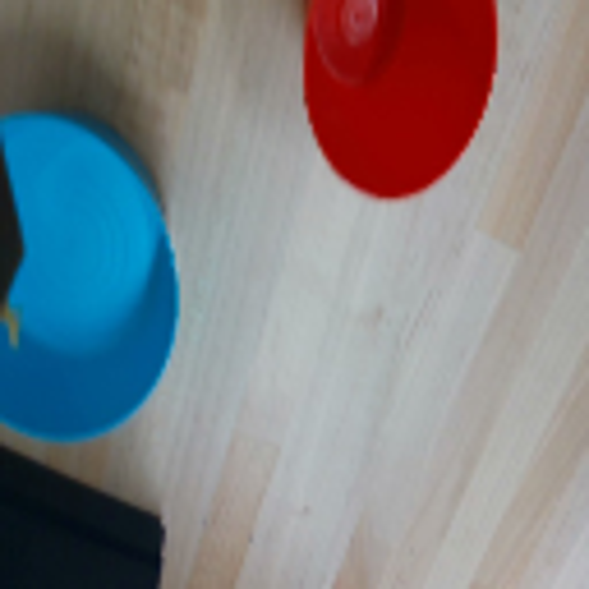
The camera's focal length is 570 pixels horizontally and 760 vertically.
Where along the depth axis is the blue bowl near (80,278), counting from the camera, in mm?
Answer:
312 millimeters
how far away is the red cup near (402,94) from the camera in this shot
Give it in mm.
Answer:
254 millimeters
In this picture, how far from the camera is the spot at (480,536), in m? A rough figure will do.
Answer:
0.41 meters
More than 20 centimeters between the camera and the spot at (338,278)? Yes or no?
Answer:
yes
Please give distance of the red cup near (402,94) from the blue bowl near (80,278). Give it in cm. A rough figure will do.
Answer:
19 centimeters
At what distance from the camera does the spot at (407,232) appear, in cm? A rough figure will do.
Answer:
32 centimeters
